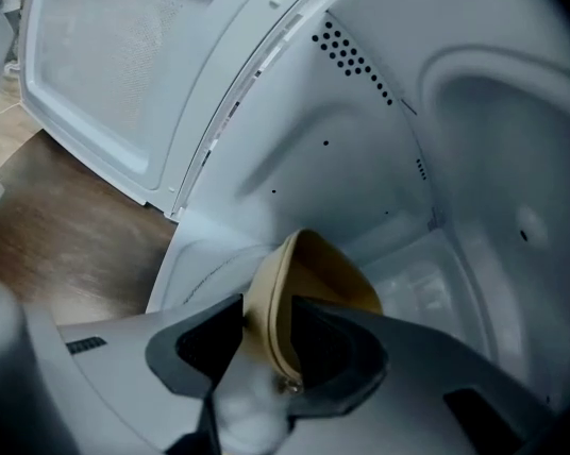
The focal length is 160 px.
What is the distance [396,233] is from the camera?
169 millimetres

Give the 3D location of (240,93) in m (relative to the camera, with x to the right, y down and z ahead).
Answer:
(-0.023, -0.075, 0.071)

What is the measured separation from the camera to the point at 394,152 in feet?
0.337

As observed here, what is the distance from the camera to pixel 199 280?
118 millimetres

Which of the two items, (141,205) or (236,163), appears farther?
(141,205)

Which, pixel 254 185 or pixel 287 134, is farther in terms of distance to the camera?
pixel 254 185

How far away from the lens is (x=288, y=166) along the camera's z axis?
0.118 metres

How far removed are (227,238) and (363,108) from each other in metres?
0.154

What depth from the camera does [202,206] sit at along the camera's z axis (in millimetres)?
133

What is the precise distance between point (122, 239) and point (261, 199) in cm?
14.7

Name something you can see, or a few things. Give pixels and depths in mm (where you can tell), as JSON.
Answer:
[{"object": "microwave", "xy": [379, 142], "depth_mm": 99}, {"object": "door", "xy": [123, 47]}, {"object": "tan container", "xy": [331, 270]}]

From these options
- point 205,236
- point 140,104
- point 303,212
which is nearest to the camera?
point 140,104

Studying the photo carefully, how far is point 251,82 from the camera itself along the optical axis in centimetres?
6.7

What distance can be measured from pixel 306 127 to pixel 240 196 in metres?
0.076

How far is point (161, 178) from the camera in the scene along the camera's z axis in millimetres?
114

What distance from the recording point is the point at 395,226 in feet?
0.536

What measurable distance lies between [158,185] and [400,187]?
0.221 m

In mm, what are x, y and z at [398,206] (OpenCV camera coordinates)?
(115, -20, 145)
